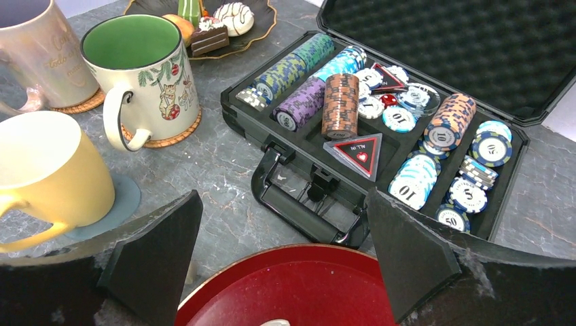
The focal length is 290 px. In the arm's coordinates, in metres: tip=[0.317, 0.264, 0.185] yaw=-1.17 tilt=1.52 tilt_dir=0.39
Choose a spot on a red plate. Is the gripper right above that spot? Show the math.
Red plate: at (308, 284)
Where the gripper would land: (271, 283)
Gap right in the picture ≈ 0.036 m
Gap up in the picture ≈ -0.001 m
Picture right, in the arm's axes = (cos(yaw), sin(yaw)) = (cos(-1.17), sin(-1.17)) = (0.390, -0.921)
Picture up, in the arm's axes = (-sin(yaw), cos(yaw)) = (0.921, 0.390)
Move = gap right · picture right + gap up · picture up = 0.036 · (0.390, -0.921) + (-0.001) · (0.921, 0.390) = (0.013, -0.034) m
Goal = tip + move = (0.317, 0.264) + (0.013, -0.034) = (0.330, 0.230) m
Distance to move = √(0.013² + (-0.034)²) = 0.036 m
Lined up (within 0.02 m)? 0.036 ≥ 0.02, so no
